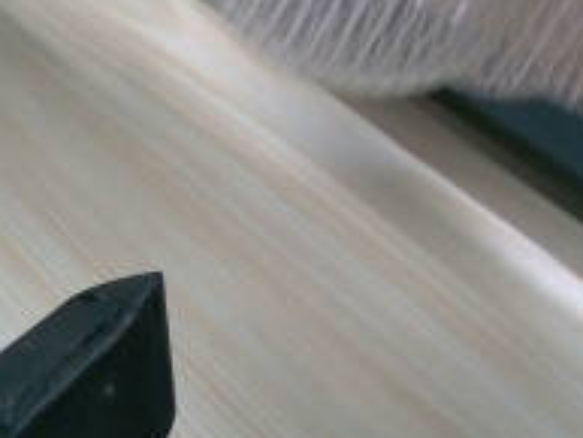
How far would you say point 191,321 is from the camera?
211mm

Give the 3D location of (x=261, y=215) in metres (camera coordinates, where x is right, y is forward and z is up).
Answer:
(-0.009, 0.231, 0.001)

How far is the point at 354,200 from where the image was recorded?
231 mm

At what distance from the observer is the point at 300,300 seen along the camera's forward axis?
211 millimetres

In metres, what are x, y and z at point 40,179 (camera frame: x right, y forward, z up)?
(-0.086, 0.248, 0.013)

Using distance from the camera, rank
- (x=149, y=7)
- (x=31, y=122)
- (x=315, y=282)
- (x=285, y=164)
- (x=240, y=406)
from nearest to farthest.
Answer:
(x=240, y=406)
(x=315, y=282)
(x=285, y=164)
(x=31, y=122)
(x=149, y=7)

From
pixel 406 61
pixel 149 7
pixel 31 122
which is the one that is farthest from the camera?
pixel 149 7

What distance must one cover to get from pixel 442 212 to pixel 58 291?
0.128 meters

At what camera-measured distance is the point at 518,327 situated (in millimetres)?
199

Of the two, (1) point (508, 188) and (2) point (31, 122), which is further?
(2) point (31, 122)

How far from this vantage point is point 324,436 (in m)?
0.186

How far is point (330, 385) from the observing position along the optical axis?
195mm

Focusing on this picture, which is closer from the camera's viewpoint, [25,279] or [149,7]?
[25,279]

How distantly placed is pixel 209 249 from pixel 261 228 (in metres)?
0.018

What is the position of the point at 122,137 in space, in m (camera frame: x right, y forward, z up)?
(-0.061, 0.256, 0.030)

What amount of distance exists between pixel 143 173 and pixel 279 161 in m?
0.048

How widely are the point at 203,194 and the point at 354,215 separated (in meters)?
0.053

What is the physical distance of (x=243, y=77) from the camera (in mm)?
270

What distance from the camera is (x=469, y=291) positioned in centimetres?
20.7

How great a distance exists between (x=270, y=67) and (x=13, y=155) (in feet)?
0.327

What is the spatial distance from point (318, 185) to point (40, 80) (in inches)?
4.77

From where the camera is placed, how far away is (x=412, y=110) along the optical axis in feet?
0.828

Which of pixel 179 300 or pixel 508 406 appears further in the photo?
pixel 179 300
